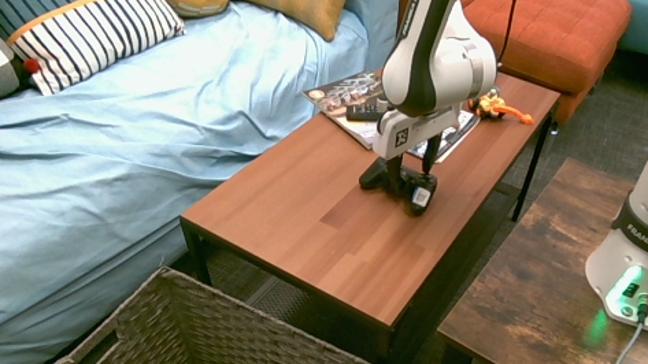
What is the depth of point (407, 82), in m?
0.743
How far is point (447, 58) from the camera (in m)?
0.752
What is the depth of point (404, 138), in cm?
93.5
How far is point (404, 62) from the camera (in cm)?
74.0
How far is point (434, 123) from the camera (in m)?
0.976
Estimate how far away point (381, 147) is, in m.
0.916
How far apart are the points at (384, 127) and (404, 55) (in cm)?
17.2
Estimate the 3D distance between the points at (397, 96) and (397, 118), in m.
0.132
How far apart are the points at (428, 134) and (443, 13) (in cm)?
32.0
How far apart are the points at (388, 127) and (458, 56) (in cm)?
17.9
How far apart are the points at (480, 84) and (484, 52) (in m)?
0.044
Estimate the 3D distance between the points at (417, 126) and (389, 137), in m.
0.071
